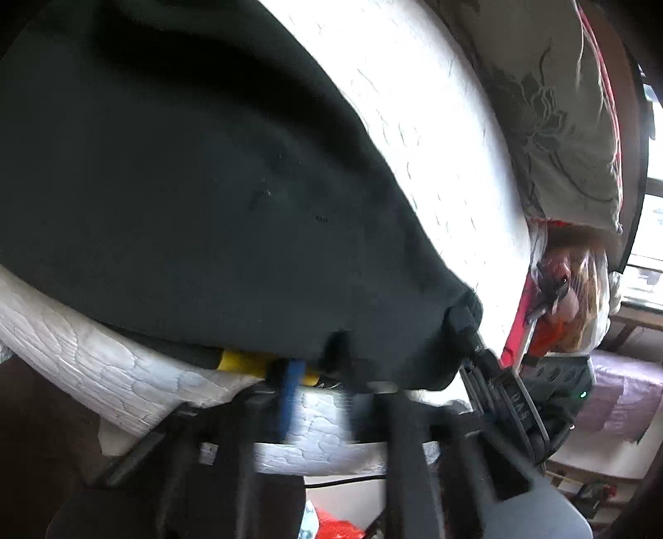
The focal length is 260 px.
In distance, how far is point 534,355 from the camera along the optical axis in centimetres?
65.3

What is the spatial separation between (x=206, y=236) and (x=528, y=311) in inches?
36.62

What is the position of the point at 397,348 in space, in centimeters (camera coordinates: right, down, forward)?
(4.7, 4.8, 15.7)

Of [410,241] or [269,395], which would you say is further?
[410,241]

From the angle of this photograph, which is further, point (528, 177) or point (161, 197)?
point (528, 177)

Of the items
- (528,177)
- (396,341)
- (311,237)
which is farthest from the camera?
(528,177)

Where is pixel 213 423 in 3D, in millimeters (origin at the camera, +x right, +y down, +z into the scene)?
(-33, 44, 61)

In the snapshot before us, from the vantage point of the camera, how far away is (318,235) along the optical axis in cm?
11.3

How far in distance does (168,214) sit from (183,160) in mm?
20

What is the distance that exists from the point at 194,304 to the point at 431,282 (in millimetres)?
144

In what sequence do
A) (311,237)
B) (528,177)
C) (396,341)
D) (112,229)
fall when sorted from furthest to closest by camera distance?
(528,177) > (396,341) > (311,237) > (112,229)

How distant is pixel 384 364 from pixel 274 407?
0.095 m

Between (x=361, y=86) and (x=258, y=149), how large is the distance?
9.4cm

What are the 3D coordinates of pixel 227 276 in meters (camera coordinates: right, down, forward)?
(-0.036, 0.001, 0.090)

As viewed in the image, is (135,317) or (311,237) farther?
(311,237)

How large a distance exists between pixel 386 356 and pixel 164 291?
0.130m

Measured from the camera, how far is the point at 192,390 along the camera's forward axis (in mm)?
104

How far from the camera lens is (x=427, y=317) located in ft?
0.544

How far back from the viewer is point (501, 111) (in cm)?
25.8

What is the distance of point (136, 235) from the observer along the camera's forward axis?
0.069 m

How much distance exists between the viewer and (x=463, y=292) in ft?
0.602

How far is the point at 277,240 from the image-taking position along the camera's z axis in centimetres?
10.1

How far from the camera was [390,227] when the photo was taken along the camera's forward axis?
0.447 feet
